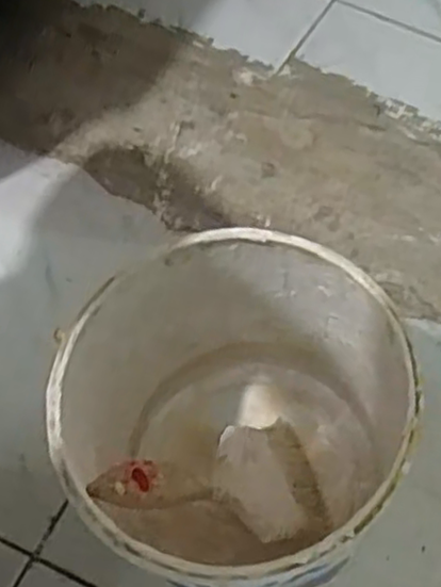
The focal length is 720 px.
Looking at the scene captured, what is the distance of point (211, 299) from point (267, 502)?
0.427 feet

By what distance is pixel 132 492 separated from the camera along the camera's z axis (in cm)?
37.0

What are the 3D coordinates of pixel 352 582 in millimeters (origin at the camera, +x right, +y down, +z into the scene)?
(88, 192, 476)

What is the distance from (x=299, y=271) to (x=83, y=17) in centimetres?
46.7

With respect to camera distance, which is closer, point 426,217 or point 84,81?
point 426,217

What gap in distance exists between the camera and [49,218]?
64.2 centimetres

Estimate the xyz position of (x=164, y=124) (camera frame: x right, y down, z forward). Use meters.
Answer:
(-0.049, -0.154, 0.663)

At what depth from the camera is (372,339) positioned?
411 mm

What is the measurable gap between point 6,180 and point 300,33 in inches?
12.20

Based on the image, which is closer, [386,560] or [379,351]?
[379,351]

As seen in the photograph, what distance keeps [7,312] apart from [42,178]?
132 mm

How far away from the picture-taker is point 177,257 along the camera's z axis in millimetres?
402

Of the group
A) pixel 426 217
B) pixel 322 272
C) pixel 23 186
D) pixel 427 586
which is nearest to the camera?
pixel 322 272

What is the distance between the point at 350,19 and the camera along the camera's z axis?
2.356ft

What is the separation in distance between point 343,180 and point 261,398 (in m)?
0.208

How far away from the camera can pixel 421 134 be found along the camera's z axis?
2.086ft

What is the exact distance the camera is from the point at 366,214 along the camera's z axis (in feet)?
1.979

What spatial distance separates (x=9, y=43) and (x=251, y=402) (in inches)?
18.00

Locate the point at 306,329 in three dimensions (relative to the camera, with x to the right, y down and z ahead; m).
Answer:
(0.057, 0.024, 0.474)

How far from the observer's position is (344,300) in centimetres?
41.0

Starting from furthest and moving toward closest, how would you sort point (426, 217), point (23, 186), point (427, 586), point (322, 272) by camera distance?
point (23, 186)
point (426, 217)
point (427, 586)
point (322, 272)

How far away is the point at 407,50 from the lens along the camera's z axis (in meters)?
0.690
